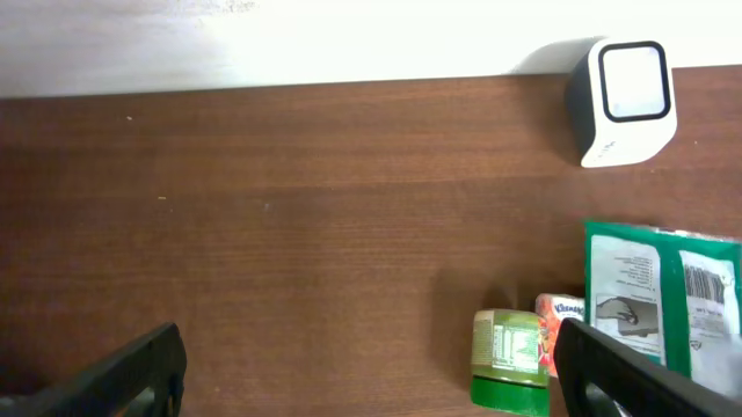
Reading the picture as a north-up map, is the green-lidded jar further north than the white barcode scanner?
no
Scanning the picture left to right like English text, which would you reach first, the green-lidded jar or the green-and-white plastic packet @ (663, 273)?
the green-lidded jar
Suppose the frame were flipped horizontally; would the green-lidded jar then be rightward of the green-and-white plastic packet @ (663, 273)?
yes
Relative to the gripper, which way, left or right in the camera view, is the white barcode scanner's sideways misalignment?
right
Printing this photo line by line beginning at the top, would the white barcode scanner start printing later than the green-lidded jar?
no
